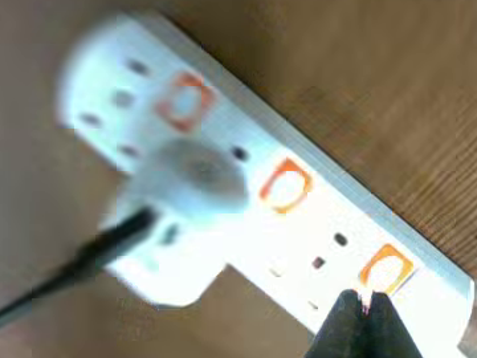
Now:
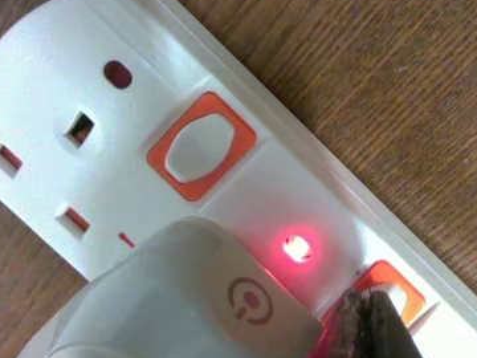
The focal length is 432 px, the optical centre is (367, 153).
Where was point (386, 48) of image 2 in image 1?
[284, 35]
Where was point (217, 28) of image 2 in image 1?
[191, 34]
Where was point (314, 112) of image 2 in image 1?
[251, 78]
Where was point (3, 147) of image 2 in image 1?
[84, 114]
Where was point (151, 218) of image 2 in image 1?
[162, 144]
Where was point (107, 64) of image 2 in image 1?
[129, 62]
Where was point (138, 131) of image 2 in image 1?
[149, 97]
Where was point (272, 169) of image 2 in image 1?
[218, 110]
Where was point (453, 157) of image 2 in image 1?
[332, 97]
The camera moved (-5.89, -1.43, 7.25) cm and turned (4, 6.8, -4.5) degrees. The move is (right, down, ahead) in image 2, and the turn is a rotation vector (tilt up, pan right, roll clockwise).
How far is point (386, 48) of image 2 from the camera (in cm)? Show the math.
Match in image 1: (284, 35)
Lens distortion: small
Without the rotation = (284, 35) rotated by (-4, -6.8, 4.5) degrees = (240, 56)
Disparity in x = 240 - 386 = -146 px
Pixels from centre = 240 - 367 = -127 px
Depth = (focal length · move right - pixels from centre · move ahead) / disparity = (432 · (-5.89) - (-127) · 7.25) / (-146) = (-2544.48 - (-920.75)) / (-146) = -1623.73 / (-146) = 11.1 cm
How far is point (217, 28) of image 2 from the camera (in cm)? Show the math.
Match in image 1: (191, 34)
Lens distortion: small
Without the rotation = (191, 34) rotated by (-4, -6.8, 4.5) degrees = (141, 44)
Disparity in x = 141 - 217 = -76 px
Pixels from centre = 141 - 367 = -226 px
Depth = (focal length · move right - pixels from centre · move ahead) / disparity = (432 · (-5.89) - (-226) · 7.25) / (-76) = (-2544.48 - (-1638.5)) / (-76) = -905.98 / (-76) = 11.9 cm
